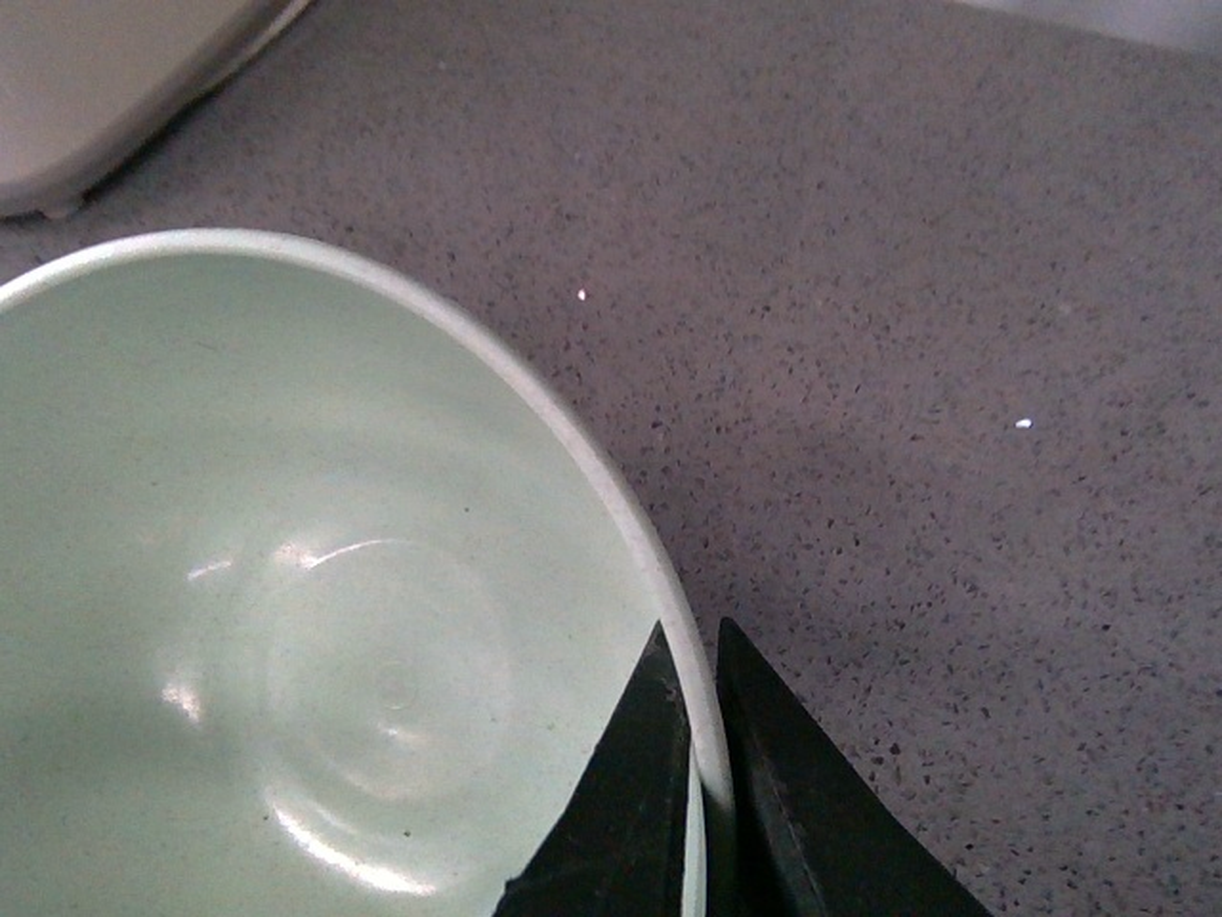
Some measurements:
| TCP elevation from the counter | 104 millimetres. |
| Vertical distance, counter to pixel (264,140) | 0 millimetres. |
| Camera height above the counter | 202 millimetres. |
